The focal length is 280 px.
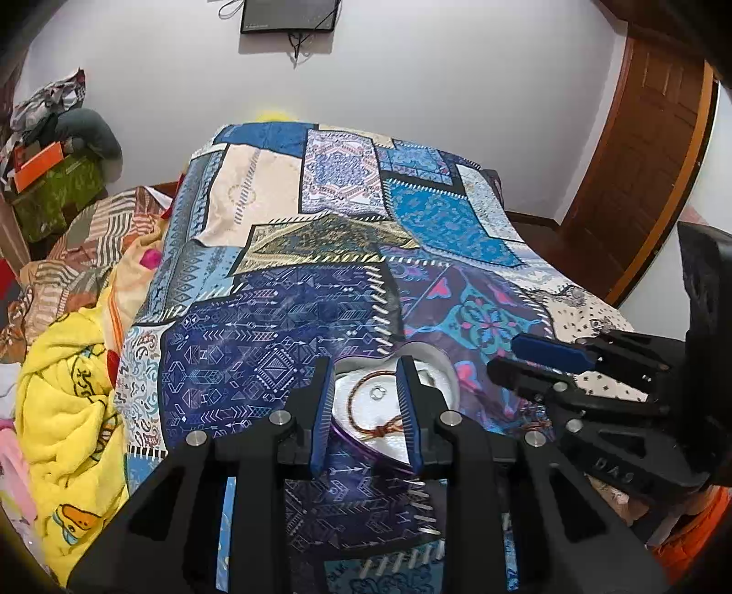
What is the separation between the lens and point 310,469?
2.51 inches

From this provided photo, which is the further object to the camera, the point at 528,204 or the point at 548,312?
the point at 528,204

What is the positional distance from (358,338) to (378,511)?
0.141 metres

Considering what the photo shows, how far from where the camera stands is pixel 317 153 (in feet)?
1.893

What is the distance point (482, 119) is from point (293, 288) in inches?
61.48

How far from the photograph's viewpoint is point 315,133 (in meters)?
0.610

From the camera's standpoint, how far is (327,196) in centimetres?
51.4

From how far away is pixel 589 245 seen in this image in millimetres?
1533

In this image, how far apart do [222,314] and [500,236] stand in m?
0.579

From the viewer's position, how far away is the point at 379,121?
120.4 centimetres

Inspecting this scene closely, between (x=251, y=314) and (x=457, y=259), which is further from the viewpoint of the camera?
(x=457, y=259)

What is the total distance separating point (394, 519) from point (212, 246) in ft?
1.176

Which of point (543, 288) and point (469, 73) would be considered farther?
point (469, 73)

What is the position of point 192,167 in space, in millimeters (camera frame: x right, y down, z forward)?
(-348, -255, 439)

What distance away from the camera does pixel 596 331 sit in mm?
283

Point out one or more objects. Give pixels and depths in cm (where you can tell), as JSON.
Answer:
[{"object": "yellow blanket", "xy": [64, 411]}, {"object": "wooden door", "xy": [641, 160]}, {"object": "tin", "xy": [439, 361], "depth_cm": 20.7}]

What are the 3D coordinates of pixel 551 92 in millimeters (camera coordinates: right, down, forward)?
(1131, -1242, 1099)

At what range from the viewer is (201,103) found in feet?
2.983
